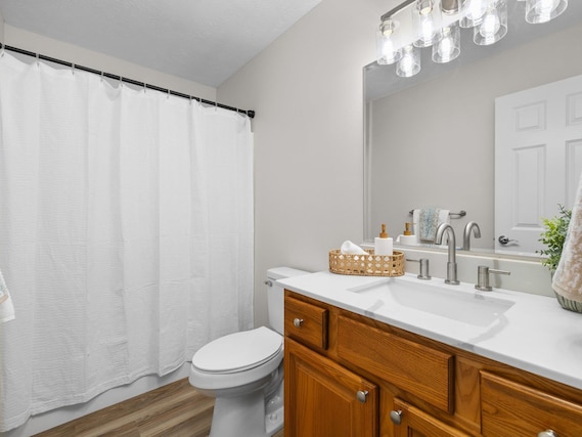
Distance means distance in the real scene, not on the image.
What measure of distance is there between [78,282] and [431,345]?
180 cm

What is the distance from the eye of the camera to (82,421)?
1707 millimetres

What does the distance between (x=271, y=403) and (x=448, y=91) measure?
1.81 metres

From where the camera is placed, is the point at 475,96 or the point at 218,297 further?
the point at 218,297

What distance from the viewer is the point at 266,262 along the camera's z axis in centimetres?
226

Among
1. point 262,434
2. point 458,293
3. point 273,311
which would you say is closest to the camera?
point 458,293

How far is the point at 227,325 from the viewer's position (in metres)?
2.23

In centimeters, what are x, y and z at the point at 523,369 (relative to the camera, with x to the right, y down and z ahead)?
(47, 30, 57)

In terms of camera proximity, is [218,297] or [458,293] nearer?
[458,293]

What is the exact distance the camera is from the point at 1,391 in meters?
1.49

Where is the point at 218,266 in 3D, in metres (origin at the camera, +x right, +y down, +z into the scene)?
(-0.53, 0.36, 2.19)

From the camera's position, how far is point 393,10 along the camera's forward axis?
4.39 ft

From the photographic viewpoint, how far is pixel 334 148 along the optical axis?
1.69 metres

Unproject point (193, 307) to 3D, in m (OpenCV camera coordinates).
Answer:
(-0.67, 0.62, 2.08)

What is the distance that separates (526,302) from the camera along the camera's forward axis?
902 mm

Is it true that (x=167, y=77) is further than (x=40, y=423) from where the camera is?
Yes

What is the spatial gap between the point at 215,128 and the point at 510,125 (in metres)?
1.81

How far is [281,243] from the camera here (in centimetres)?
211

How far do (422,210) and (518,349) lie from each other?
783mm

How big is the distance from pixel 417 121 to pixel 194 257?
1.63 m

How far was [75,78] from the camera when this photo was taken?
169cm

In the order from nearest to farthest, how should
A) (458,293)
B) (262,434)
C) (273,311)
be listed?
(458,293) → (262,434) → (273,311)

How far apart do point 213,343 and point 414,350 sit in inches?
46.6
